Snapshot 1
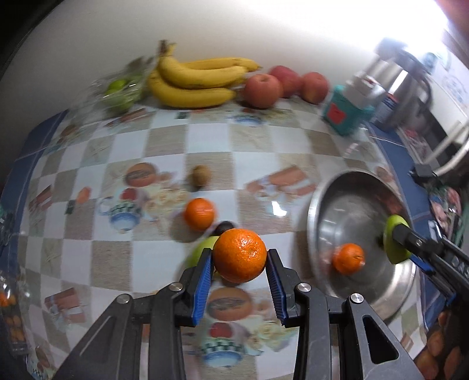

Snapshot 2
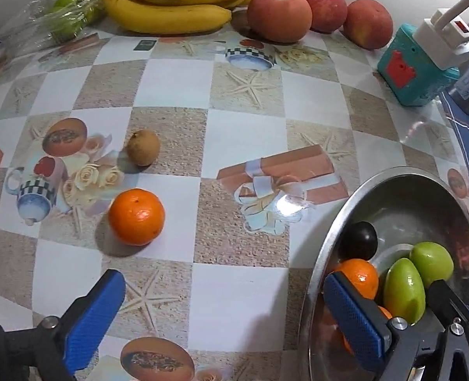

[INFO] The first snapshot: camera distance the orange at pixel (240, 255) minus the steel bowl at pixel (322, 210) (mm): -115
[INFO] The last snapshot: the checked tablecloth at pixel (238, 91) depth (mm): 203
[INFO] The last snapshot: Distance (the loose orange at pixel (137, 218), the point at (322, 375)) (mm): 173
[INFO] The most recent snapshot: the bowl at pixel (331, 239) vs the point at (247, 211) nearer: bowl at pixel (331, 239)
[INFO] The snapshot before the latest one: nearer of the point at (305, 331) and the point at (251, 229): point at (305, 331)
